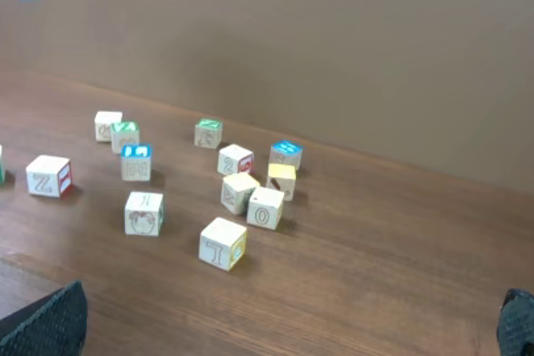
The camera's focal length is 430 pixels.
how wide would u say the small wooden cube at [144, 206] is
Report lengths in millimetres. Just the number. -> 34
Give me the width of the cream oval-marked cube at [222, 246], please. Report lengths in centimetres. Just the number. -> 4.0
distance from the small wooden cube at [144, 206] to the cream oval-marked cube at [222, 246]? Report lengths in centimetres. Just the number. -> 8.5
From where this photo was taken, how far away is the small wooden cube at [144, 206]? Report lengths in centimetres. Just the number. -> 38.3
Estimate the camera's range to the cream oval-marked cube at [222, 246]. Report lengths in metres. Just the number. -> 0.356
